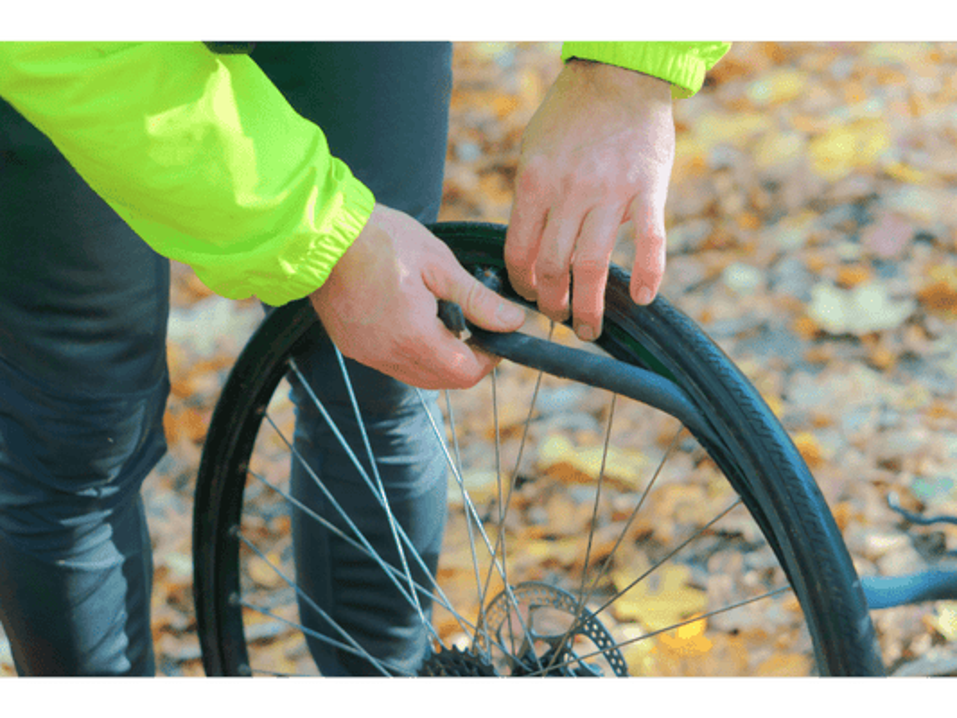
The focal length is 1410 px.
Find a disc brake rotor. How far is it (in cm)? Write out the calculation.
Pixel: (553, 639)
Edges: (485, 612), (627, 665)
Apparent size = sqrt((627 - 485)**2 + (665 - 612)**2) = 152 px
Actual size ~ 11.8 cm
Depth = focal length * actual size / apparent size = 1410 * 11.8 / 152 = 109.5 cm
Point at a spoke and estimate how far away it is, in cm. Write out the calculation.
Pixel: (514, 472)
Edges: (482, 605), (550, 322)
Apparent size = sqrt((550 - 482)**2 + (605 - 322)**2) = 291 px
Actual size ~ 24.1 cm
Depth = focal length * actual size / apparent size = 1410 * 24.1 / 291 = 116.8 cm
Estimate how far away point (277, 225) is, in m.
0.92
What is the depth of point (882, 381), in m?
1.84
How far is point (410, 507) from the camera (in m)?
1.31
